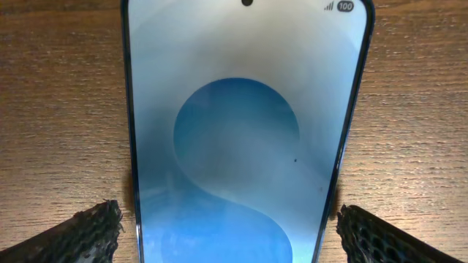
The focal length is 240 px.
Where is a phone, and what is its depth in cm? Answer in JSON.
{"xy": [244, 66], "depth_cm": 8.2}
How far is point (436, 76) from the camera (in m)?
0.085
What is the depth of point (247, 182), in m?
0.095
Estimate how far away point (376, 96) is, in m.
0.087
